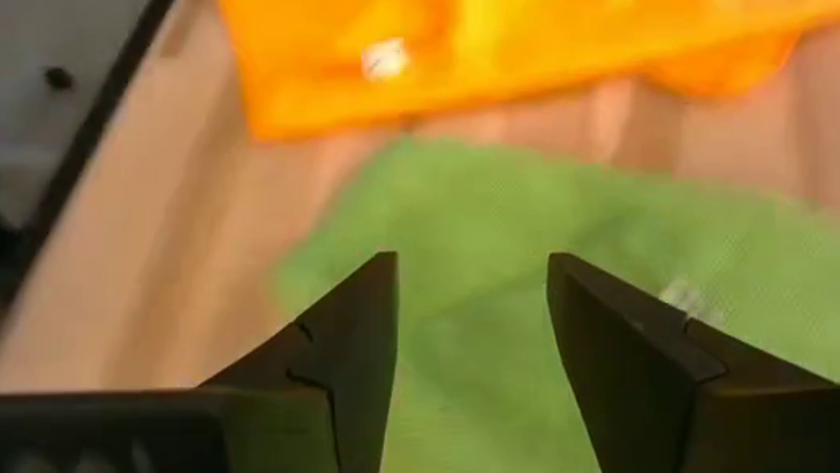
> Does the part of the green towel at [806, 289] fall inside the left half of the frame?
No.
> If you covered the left half of this photo with your hand, would most of the green towel at [806, 289] still be visible?
Yes.
